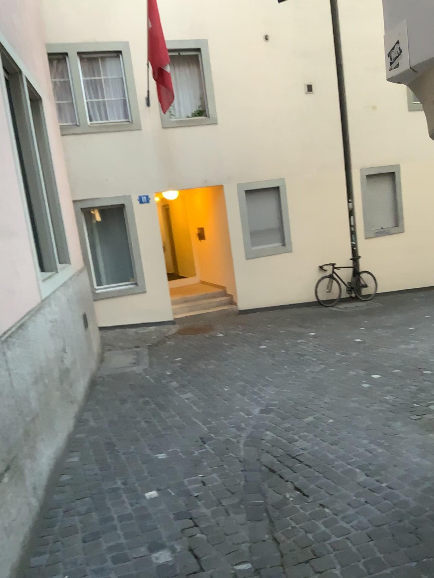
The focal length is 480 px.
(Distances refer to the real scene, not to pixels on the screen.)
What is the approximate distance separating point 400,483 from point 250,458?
1047mm

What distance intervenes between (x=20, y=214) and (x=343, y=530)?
3108 mm

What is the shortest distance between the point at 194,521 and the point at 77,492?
90 cm

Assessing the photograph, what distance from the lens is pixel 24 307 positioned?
11.2ft

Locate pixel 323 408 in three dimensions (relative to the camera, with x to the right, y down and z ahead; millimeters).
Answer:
(944, 1110, 4250)

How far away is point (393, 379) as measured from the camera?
4824 mm

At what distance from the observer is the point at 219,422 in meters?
4.21

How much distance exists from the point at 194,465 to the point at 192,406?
4.11ft

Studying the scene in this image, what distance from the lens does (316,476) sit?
3053mm

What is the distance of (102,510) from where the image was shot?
9.59ft

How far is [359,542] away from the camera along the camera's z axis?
235 centimetres

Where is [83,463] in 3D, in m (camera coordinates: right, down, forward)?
(-0.99, 1.35, 3.61)

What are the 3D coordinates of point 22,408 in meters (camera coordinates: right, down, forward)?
(-1.19, 0.77, 2.97)

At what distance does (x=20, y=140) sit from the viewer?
4.91m

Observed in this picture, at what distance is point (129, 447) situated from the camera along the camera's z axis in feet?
12.6

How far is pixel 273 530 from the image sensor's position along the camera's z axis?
2.57 m
